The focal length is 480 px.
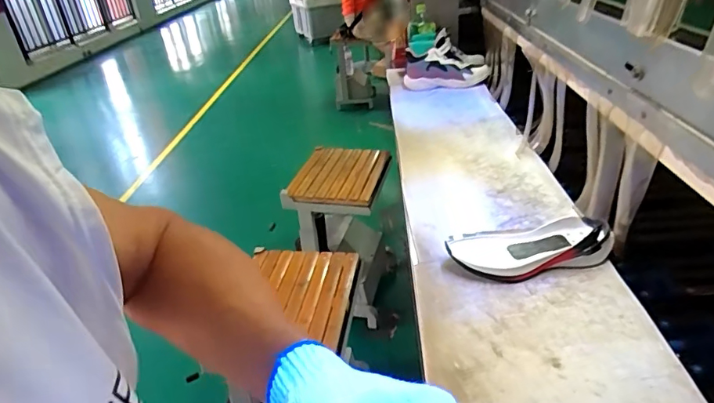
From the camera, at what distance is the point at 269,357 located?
1.073 ft

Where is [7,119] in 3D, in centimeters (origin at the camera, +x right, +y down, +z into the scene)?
(-18.8, -4.4, 25.8)

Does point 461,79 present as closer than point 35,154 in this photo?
No

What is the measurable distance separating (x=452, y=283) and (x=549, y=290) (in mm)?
136

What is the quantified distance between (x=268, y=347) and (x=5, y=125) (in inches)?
8.00

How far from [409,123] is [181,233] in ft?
3.451

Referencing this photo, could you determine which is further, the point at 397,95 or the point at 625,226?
the point at 397,95

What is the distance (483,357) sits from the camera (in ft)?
1.968

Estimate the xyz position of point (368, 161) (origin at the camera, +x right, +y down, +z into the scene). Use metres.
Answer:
(0.039, -0.137, 1.672)

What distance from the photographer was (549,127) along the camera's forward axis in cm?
108.0

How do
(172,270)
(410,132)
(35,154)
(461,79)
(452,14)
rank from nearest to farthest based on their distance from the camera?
(35,154), (172,270), (410,132), (461,79), (452,14)

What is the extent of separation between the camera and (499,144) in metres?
1.148

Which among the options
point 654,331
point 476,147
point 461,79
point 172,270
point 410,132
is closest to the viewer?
point 172,270

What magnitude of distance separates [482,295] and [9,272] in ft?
1.944

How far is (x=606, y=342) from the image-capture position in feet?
1.972

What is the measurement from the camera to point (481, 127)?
125.3 centimetres

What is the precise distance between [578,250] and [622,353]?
172 millimetres

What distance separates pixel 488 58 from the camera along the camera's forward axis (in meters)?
1.556

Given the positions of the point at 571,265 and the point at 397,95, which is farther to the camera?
the point at 397,95

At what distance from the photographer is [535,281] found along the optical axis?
27.93 inches

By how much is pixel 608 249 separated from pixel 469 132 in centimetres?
56.0

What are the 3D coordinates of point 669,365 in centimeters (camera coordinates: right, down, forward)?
(36.5, 19.1, 56.2)

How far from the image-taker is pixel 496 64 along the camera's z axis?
1.509 m
